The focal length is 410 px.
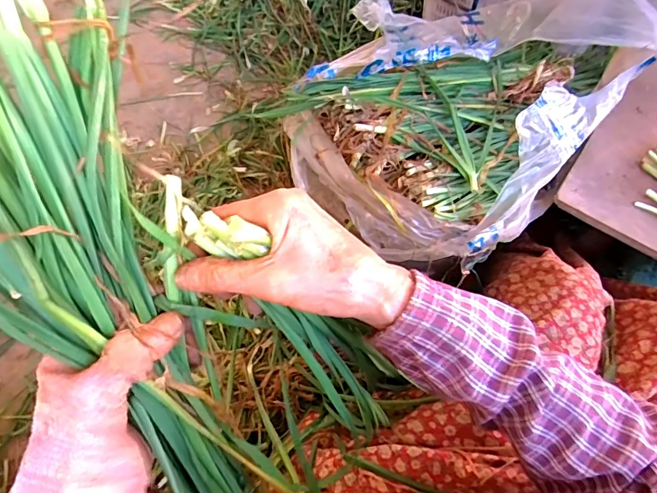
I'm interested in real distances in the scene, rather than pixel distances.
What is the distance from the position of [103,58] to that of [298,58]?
1133mm

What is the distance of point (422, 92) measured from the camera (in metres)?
0.570

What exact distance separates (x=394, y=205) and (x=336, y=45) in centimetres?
102.6

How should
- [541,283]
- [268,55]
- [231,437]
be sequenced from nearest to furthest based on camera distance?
[231,437] → [541,283] → [268,55]

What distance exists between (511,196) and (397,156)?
151mm

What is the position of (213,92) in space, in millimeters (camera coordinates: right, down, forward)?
(-347, -475, 1270)

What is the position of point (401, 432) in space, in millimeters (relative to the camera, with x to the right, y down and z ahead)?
(75, 189, 415)

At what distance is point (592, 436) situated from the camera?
239mm

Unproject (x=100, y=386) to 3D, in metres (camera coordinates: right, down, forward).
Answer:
(-0.121, 0.075, 0.229)

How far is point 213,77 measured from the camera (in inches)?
52.26

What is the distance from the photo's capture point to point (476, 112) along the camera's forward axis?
0.586m

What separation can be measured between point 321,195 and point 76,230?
0.427 metres

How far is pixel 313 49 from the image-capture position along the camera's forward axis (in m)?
1.297

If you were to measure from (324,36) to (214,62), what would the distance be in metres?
0.372

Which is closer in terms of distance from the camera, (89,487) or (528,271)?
(89,487)

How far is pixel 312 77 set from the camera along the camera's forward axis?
635 mm

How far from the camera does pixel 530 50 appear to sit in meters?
0.834

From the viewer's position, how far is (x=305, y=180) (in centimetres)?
63.5

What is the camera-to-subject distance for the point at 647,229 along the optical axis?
501mm

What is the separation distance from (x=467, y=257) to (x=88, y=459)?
389 millimetres

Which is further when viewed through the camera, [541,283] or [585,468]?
[541,283]

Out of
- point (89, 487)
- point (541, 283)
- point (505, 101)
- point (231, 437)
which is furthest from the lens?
point (505, 101)

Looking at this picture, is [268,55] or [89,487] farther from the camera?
[268,55]
